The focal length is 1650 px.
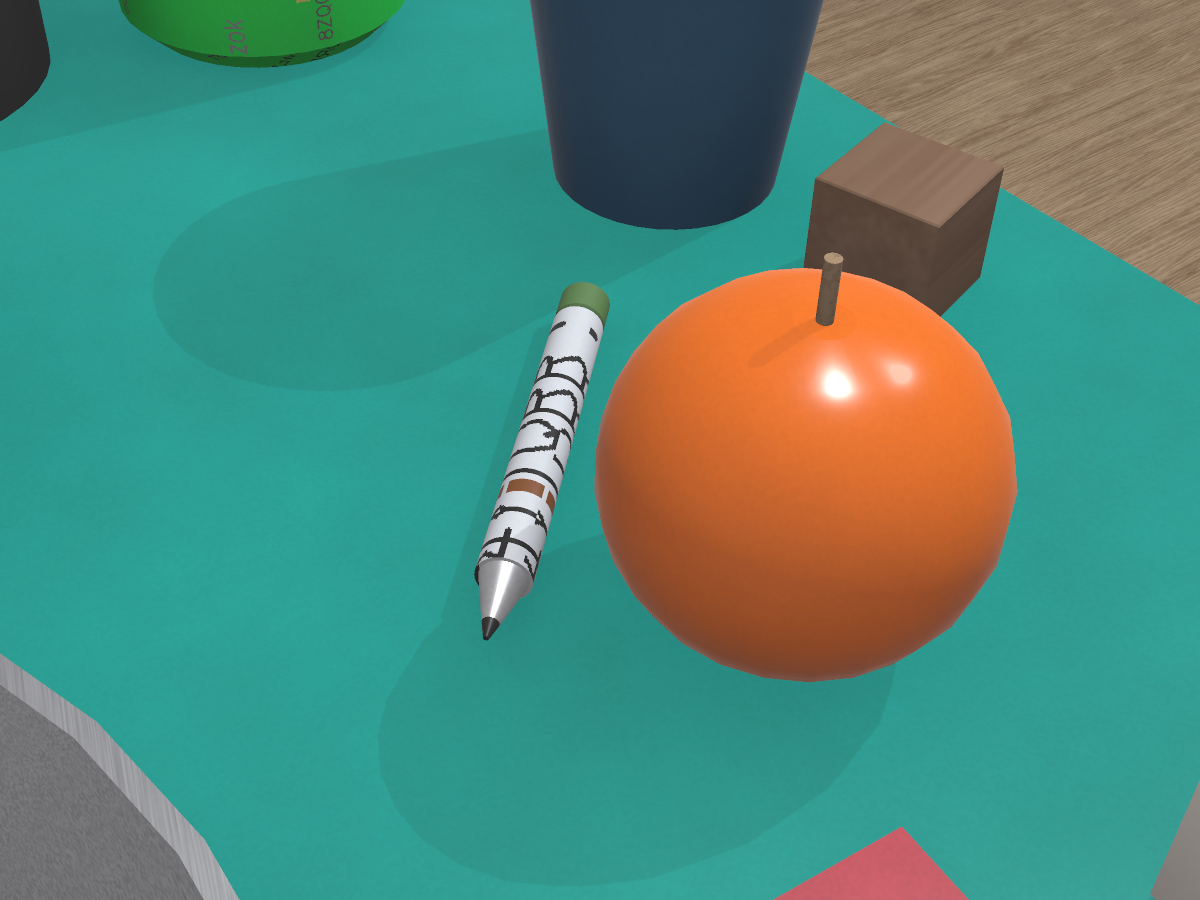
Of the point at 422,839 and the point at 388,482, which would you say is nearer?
the point at 422,839

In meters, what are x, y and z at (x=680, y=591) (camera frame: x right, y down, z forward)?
(0.011, 0.019, 0.223)

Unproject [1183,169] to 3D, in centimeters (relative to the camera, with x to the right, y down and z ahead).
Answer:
(72.9, -35.1, 206.2)

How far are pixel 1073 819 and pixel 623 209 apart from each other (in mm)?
157

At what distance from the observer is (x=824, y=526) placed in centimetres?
21.1

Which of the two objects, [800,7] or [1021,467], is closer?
[1021,467]

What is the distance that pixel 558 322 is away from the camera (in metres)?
0.298

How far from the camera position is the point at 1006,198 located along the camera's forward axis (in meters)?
0.348

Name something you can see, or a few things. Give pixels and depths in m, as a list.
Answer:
- pen (540, 455): 0.270 m

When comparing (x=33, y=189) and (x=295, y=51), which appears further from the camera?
(x=295, y=51)

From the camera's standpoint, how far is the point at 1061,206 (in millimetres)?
1992

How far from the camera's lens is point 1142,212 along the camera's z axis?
1.986 meters

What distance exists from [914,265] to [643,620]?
91 mm

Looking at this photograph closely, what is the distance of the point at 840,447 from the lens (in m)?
0.211

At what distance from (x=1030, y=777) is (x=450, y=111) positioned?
0.670ft

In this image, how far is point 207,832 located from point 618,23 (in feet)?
0.529

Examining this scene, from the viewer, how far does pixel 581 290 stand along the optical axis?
0.304 m

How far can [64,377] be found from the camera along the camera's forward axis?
0.296m
